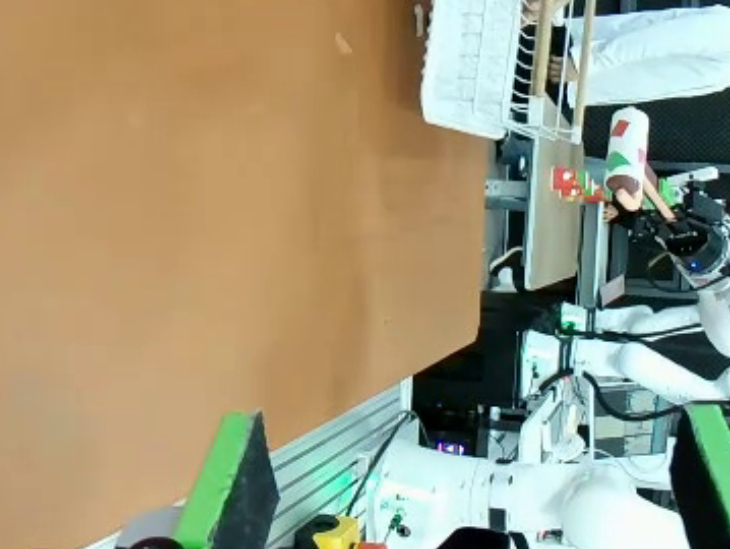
Between the point at (383, 133) and the point at (312, 265), the one that comes first in depth is the point at (312, 265).
Between the point at (94, 352) and the point at (509, 312), the one that comes first in depth is the point at (94, 352).
Between the point at (64, 289) and the point at (385, 173), the one that comes first in depth is the point at (64, 289).
Relative to the camera, the point at (133, 94) sits at a depth of 17 inches.
